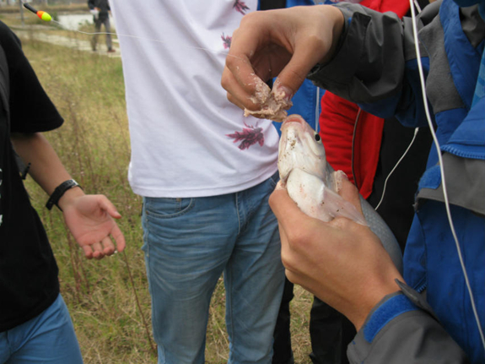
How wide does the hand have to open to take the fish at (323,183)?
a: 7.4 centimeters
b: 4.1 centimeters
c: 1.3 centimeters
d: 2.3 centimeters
a

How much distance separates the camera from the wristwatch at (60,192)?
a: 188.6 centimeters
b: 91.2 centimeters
b

